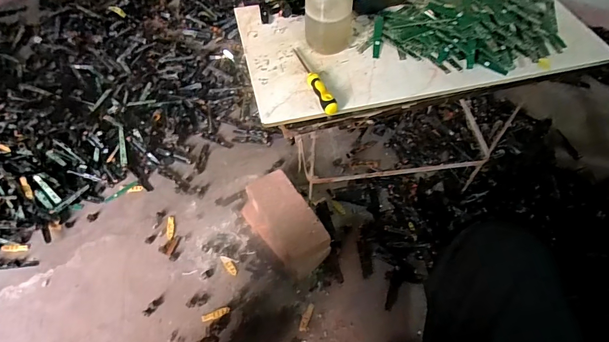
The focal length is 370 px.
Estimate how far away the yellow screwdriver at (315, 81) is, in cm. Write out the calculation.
Edge pixels: (296, 48), (334, 114)
Physical size parallel to the image plane ≈ 11.7 cm
Size in the image = √((334 - 296)² + (114 - 48)²) = 76 px
Depth = focal length · physical size / size in the image = 370 · 11.7 / 76 = 57.0 cm
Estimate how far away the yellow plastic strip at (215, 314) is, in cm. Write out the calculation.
Edge pixels: (201, 321), (230, 308)
Physical size parallel to the image plane ≈ 6.9 cm
Size in the image = √((230 - 201)² + (321 - 308)²) = 32 px
Depth = focal length · physical size / size in the image = 370 · 6.9 / 32 = 79.8 cm
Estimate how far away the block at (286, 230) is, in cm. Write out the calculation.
Edge pixels: (252, 181), (318, 266)
Physical size parallel to the image plane ≈ 25.7 cm
Size in the image = √((318 - 252)² + (266 - 181)²) = 108 px
Depth = focal length · physical size / size in the image = 370 · 25.7 / 108 = 88.0 cm
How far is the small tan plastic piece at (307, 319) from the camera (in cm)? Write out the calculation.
Edge pixels: (311, 303), (301, 331)
Physical size parallel to the image plane ≈ 6.5 cm
Size in the image = √((311 - 301)² + (331 - 303)²) = 30 px
Depth = focal length · physical size / size in the image = 370 · 6.5 / 30 = 80.2 cm
